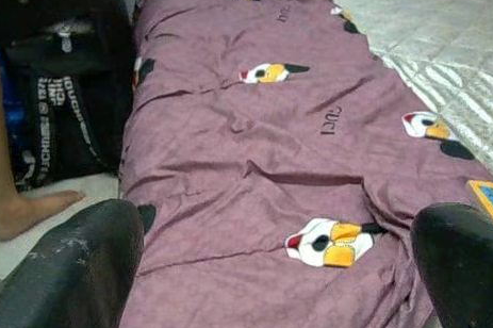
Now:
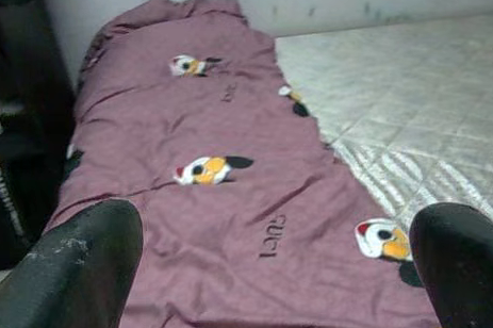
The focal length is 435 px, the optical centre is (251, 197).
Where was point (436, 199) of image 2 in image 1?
[473, 101]
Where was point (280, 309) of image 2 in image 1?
[340, 168]
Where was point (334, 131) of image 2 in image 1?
[382, 48]
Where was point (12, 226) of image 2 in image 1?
[81, 135]
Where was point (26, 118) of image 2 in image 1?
[93, 37]
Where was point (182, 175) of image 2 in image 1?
[247, 77]
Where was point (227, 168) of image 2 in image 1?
[286, 72]
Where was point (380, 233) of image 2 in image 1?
[424, 121]
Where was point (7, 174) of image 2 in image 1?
[78, 87]
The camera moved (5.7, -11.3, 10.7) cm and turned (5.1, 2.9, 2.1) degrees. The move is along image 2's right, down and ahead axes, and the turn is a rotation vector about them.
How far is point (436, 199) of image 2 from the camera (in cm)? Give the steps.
Match in image 1: (473, 101)
Lens distortion: small
Without the rotation = (473, 101) rotated by (-5.1, -2.9, -2.1) degrees = (440, 135)
Parallax in y = 135 - 199 = -64 px
Pixels from centre = 135 - 197 = -62 px
Depth = (focal length · move down - pixels from centre · move ahead) / parallax = (435 · (-11.3) - (-62) · 10.7) / (-64) = (-4915.5 - (-663.4)) / (-64) = -4252.1 / (-64) = 66.4 cm
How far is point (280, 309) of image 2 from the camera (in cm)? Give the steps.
Match in image 1: (340, 168)
Lens distortion: small
Without the rotation = (340, 168) rotated by (-5.1, -2.9, -2.1) degrees = (317, 204)
Parallax in y = 204 - 309 = -105 px
Pixels from centre = 204 - 197 = 7 px
Depth = (focal length · move down - pixels from centre · move ahead) / parallax = (435 · (-11.3) - 7 · 10.7) / (-105) = (-4915.5 - 74.9) / (-105) = -4990.4 / (-105) = 47.5 cm
